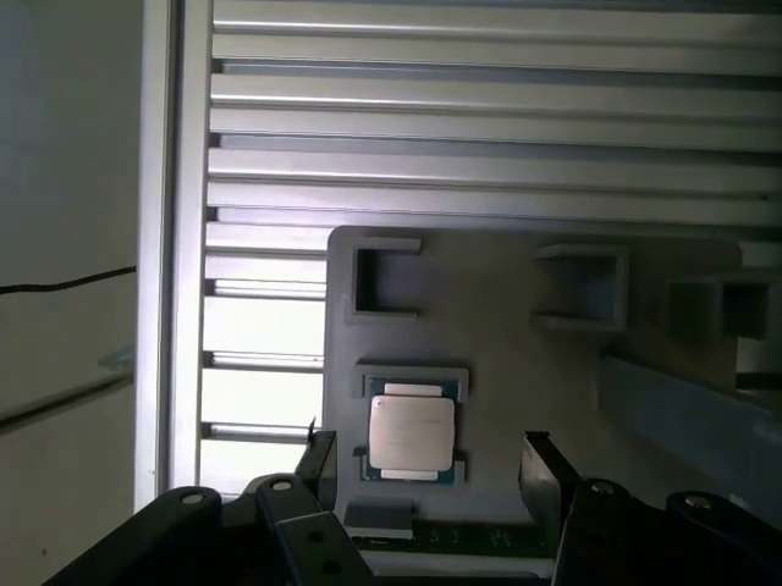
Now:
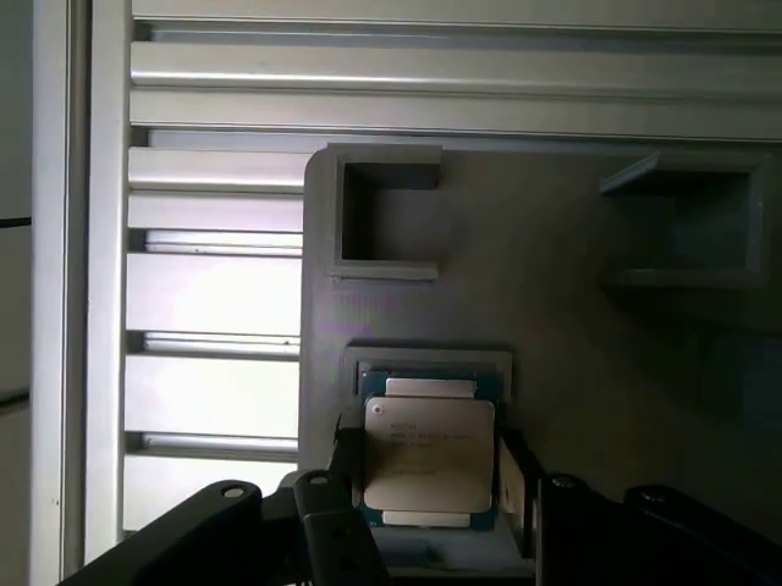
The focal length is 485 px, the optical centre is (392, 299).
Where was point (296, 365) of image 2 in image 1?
[321, 376]
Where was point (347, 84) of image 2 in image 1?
[358, 179]
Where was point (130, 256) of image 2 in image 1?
[205, 298]
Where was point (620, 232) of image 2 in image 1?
[546, 285]
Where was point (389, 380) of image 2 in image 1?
[386, 384]
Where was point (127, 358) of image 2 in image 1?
[203, 370]
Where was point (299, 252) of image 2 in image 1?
[323, 296]
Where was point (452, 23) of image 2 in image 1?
[432, 138]
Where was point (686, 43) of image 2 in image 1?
[595, 153]
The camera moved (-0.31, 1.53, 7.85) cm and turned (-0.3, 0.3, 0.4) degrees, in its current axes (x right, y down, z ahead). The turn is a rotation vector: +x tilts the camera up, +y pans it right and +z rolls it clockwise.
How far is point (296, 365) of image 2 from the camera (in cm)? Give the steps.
In image 1: (321, 376)
Lens distortion: small
With the camera's turn undone = (321, 376) rotated by (0.3, -0.3, -0.4) degrees = (319, 374)
Disparity in x = 319 - 296 = 23 px
Pixels from centre = 319 - 392 = -73 px
Depth = (focal length * move right - pixels from centre * move ahead) / disparity = (485 * (-0.31) - (-73) * 7.85) / 23 = (-150.35 - (-573.05)) / 23 = 422.7 / 23 = 18.4 cm
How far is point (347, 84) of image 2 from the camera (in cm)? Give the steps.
In image 1: (358, 179)
Lens distortion: small
With the camera's turn undone = (358, 179) rotated by (0.3, -0.3, -0.4) degrees = (355, 177)
Disparity in y = 177 - 84 = 93 px
Pixels from centre = 177 - 299 = -122 px
Depth = (focal length * move down - pixels from centre * move ahead) / disparity = (485 * 1.53 - (-122) * 7.85) / 93 = (742.05 - (-957.7)) / 93 = 1699.75 / 93 = 18.3 cm
